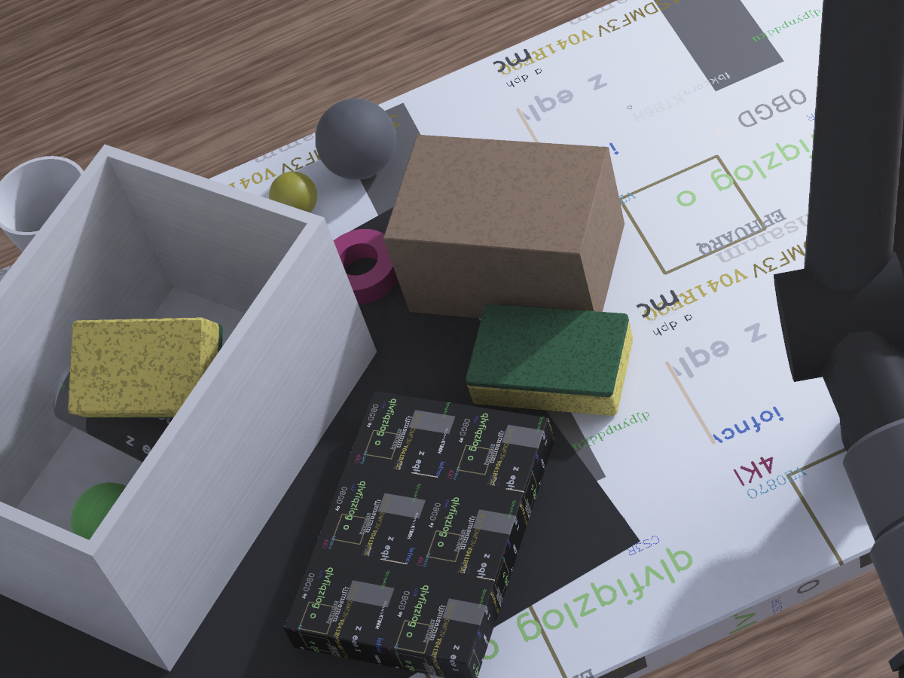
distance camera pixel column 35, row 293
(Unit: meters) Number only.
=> 1.58
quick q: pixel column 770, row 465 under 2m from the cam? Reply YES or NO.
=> YES
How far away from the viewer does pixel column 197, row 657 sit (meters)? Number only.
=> 1.54
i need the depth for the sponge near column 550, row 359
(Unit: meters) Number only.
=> 1.59
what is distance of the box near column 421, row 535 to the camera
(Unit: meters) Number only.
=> 1.53
